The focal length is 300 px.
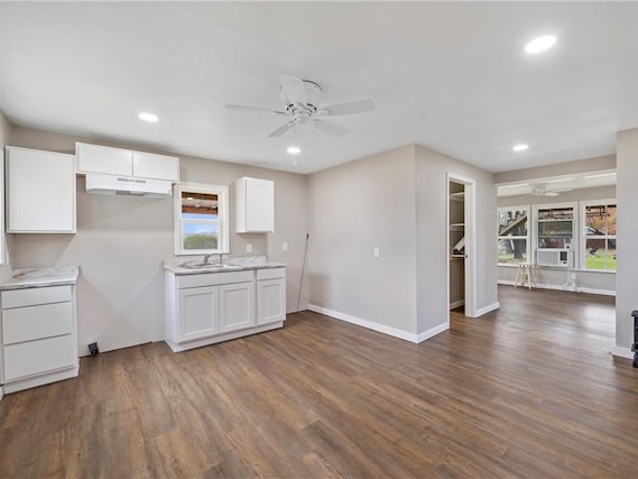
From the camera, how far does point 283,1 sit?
4.90ft

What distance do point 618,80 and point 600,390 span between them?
2539mm

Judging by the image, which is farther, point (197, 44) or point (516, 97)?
point (516, 97)

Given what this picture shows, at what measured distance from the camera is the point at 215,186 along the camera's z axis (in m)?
4.47

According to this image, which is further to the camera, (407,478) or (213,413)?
(213,413)

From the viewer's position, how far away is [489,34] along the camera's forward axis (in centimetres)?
168

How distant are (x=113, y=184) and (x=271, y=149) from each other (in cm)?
186

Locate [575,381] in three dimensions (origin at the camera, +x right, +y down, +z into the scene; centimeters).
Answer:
(237, 131, 263)

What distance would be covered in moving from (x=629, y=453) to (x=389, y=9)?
2.96 m

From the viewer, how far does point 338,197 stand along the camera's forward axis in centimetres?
488

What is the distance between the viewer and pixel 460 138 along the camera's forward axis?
11.5 ft

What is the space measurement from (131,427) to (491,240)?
18.4 ft

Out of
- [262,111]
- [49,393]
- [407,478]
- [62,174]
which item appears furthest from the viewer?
[62,174]

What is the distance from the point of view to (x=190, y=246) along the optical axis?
431 cm

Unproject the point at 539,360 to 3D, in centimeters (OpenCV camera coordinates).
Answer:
(239, 131, 310)

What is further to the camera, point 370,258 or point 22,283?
point 370,258

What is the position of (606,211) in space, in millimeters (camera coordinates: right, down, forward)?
(6847, -671, 6778)

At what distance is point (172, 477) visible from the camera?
1707mm

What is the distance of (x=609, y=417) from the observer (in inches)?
82.8

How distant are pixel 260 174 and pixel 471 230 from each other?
362 centimetres

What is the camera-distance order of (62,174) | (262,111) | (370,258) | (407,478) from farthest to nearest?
(370,258) → (62,174) → (262,111) → (407,478)

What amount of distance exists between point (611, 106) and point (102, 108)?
4583mm

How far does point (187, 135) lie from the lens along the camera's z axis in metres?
3.43
